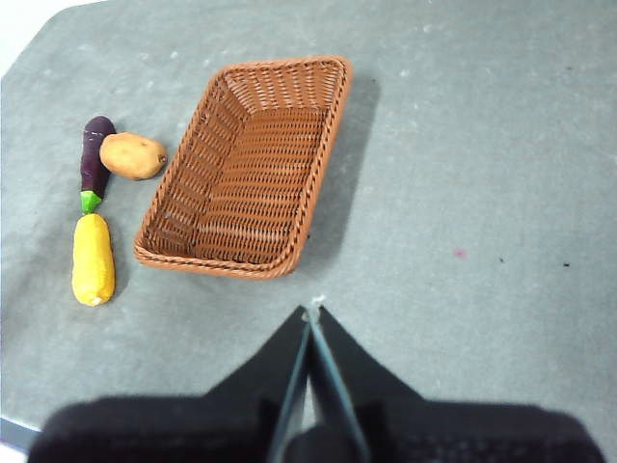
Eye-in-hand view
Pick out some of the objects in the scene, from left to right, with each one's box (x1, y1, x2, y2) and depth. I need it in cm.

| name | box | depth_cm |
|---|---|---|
| yellow zucchini | [72, 213, 115, 307] | 49.6 |
| purple eggplant | [80, 116, 116, 214] | 58.4 |
| brown potato | [99, 132, 167, 179] | 55.9 |
| brown wicker basket | [134, 56, 352, 279] | 51.4 |

